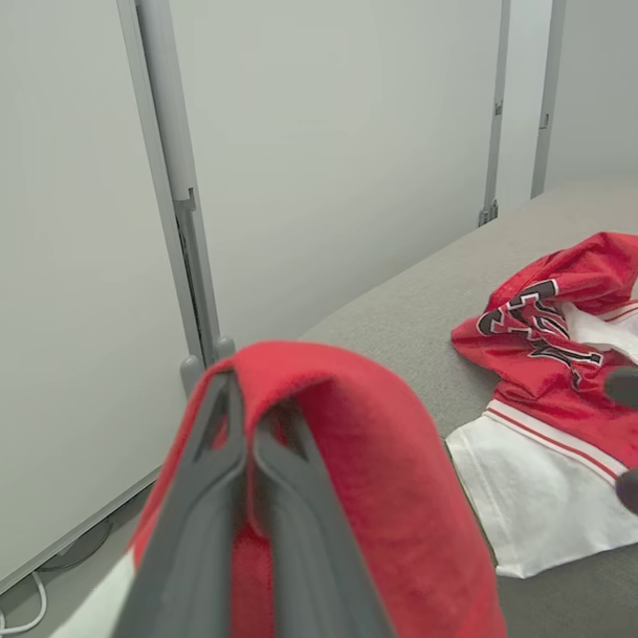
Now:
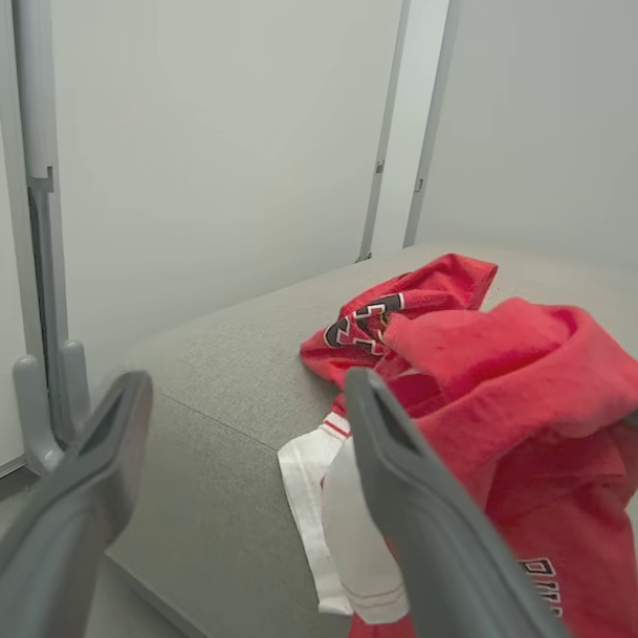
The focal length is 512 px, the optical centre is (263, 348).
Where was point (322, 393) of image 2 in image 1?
[480, 380]
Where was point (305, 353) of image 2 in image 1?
[457, 340]
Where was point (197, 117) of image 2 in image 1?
[311, 108]
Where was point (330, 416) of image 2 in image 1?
[492, 403]
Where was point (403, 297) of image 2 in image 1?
[557, 283]
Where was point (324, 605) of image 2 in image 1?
[500, 569]
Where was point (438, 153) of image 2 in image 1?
[563, 84]
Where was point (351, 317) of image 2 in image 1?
[504, 308]
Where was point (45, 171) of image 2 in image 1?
[187, 192]
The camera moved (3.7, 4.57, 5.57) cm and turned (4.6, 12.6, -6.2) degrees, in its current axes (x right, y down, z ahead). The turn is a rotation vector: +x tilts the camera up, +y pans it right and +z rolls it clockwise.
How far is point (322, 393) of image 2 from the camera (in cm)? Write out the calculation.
Same point in image 1: (480, 380)
Lens distortion: small
Corrected for the turn = (480, 380) rotated by (-4.6, -12.6, 6.2) degrees = (352, 434)
Disparity in y = 434 - 393 = 41 px
Pixels from centre = 434 - 348 = 86 px
Depth = (focal length * move down - pixels from centre * move ahead) / disparity = (512 * 4.57 - 86 * 5.57) / 41 = (2339.84 - 479.02) / 41 = 1860.82 / 41 = 45.4 cm
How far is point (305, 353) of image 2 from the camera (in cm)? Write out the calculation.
Same point in image 1: (457, 340)
Lens distortion: small
Corrected for the turn = (457, 340) rotated by (-4.6, -12.6, 6.2) degrees = (335, 395)
Disparity in y = 395 - 353 = 42 px
Pixels from centre = 395 - 348 = 47 px
Depth = (focal length * move down - pixels from centre * move ahead) / disparity = (512 * 4.57 - 47 * 5.57) / 42 = (2339.84 - 261.79) / 42 = 2078.05 / 42 = 49.5 cm
